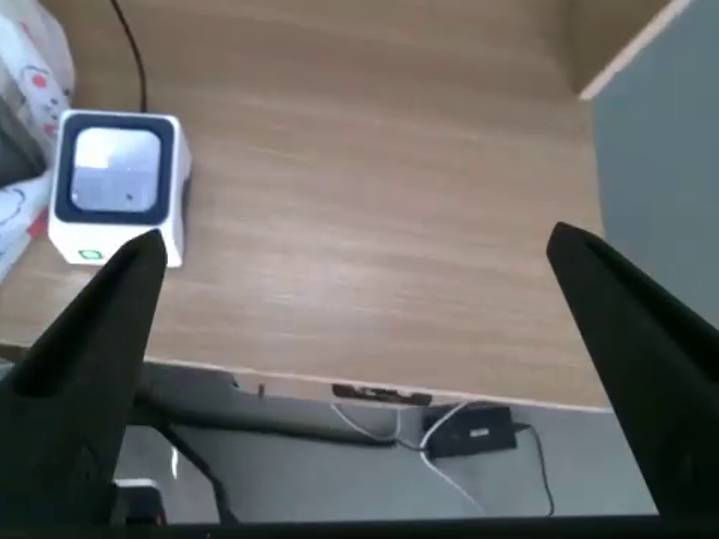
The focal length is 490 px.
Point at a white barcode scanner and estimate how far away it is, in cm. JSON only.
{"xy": [123, 163], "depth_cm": 39.7}
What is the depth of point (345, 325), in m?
0.434
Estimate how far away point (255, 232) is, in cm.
44.2
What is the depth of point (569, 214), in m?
0.500
